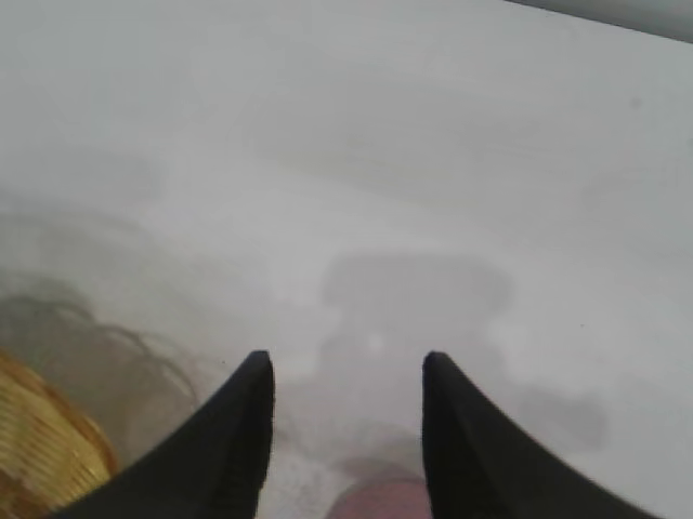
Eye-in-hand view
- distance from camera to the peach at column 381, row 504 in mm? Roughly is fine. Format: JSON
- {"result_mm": 262}
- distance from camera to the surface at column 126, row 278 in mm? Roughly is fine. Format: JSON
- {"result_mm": 305}
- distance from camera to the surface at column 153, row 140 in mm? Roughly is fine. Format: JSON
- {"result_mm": 321}
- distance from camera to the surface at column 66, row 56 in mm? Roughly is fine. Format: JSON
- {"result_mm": 341}
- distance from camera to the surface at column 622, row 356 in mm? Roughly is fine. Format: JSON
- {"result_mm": 264}
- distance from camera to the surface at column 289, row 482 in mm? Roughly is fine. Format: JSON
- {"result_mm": 272}
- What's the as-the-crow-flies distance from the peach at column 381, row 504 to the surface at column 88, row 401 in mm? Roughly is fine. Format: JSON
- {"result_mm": 160}
